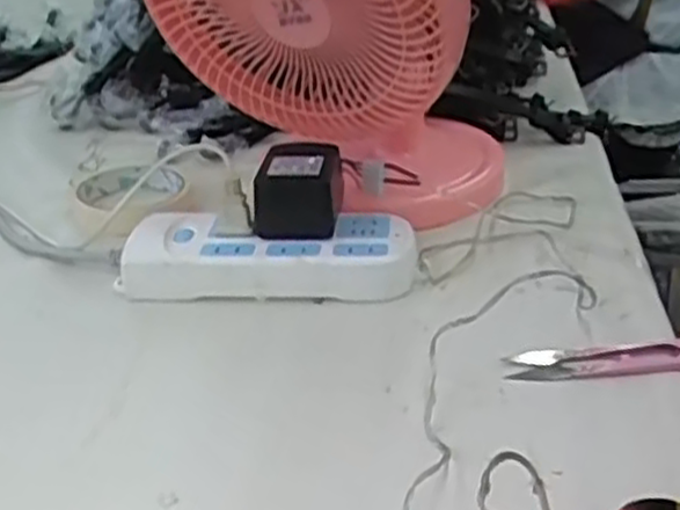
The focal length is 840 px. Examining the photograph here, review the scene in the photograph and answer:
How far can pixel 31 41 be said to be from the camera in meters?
1.06

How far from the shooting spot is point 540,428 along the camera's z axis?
426 mm

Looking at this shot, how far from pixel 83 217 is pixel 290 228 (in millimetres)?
172

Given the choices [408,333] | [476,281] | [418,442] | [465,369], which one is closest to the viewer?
[418,442]

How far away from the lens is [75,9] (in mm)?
1207

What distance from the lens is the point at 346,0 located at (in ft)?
1.70

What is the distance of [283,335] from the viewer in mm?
511

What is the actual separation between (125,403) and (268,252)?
141mm

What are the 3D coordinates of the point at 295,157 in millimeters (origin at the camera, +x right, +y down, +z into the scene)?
(-28, -63, 547)

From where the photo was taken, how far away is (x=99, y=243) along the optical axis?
1.919ft

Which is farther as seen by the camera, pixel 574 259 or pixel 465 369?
pixel 574 259

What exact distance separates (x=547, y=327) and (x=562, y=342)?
0.01 m

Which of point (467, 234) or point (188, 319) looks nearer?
point (188, 319)

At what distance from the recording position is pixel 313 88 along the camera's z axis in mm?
590

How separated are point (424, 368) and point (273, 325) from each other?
11.7cm

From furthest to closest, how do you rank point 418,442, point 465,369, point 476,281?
point 476,281
point 465,369
point 418,442

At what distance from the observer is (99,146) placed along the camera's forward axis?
76.6 cm

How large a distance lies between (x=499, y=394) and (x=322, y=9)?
264 mm

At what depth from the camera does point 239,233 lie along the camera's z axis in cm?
54.8

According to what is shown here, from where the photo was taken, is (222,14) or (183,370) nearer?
(183,370)

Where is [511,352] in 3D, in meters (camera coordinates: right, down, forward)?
(0.095, 0.054, 0.466)

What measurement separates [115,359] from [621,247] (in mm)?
331

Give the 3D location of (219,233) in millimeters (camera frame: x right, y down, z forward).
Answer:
(-78, -14, 551)
